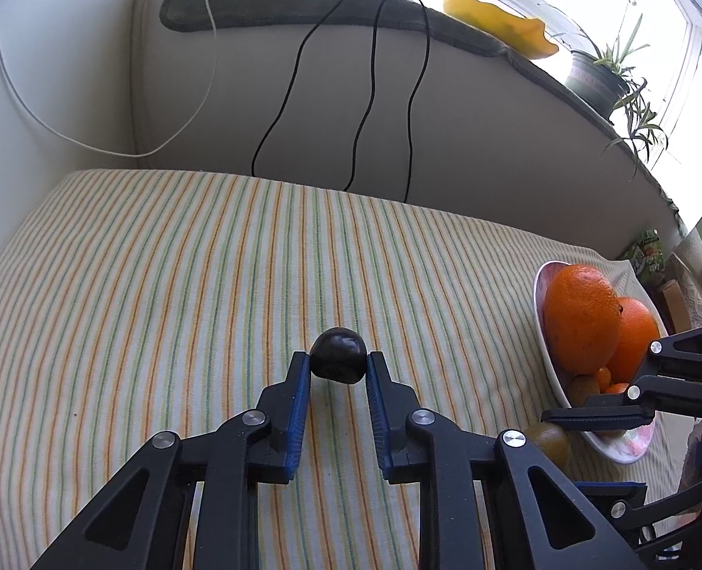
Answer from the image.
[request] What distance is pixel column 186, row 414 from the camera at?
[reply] 105 millimetres
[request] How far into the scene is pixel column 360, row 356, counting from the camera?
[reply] 115 millimetres
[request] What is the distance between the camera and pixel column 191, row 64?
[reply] 240 millimetres
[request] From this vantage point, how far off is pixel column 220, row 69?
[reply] 252 millimetres
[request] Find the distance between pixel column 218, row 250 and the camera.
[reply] 164 millimetres
